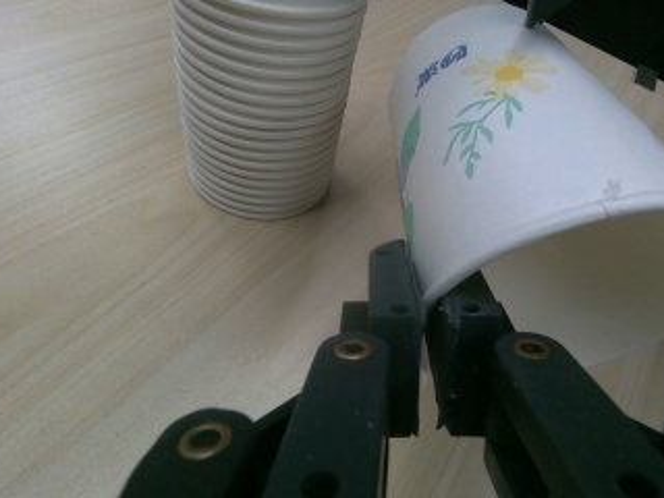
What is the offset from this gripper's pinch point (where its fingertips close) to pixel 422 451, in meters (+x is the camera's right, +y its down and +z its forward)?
(0.013, 0.067, 0.052)

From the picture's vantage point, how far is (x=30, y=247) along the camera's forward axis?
0.638 ft

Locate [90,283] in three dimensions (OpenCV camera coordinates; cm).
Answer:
(-9.6, 1.4, 18.8)

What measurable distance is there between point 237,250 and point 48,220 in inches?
3.13

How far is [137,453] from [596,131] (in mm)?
161

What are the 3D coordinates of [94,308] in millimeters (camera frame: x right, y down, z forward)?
(-91, 23, 182)

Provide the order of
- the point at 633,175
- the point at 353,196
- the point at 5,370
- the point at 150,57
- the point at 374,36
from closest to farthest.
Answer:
the point at 633,175 < the point at 5,370 < the point at 353,196 < the point at 150,57 < the point at 374,36

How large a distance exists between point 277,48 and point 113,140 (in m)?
0.12

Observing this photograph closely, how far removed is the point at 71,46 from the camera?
28.3cm

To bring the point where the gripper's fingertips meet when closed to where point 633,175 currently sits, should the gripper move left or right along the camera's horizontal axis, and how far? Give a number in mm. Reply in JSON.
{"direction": "right", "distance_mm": 28}

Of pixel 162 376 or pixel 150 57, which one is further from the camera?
pixel 150 57

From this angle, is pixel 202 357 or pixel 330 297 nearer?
pixel 202 357

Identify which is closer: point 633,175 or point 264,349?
point 633,175

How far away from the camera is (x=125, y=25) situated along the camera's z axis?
0.31 meters

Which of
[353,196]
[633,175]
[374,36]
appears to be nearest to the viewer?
[633,175]

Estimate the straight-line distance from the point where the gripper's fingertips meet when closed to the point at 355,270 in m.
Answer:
0.10

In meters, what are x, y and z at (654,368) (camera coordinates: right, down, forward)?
(0.156, 0.058, 0.202)

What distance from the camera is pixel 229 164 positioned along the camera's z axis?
200 millimetres

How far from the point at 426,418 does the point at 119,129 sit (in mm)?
209

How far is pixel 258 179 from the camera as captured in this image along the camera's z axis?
20.3 cm

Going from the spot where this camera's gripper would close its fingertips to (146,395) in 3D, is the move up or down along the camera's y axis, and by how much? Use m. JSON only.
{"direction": "down", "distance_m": 0.044}

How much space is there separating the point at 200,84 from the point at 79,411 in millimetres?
123

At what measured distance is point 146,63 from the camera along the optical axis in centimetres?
28.5

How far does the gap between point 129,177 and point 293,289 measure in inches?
3.90

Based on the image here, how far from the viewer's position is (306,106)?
179 mm

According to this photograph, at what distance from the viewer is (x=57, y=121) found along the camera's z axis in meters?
0.24

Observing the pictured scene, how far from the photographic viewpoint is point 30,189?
21.3cm
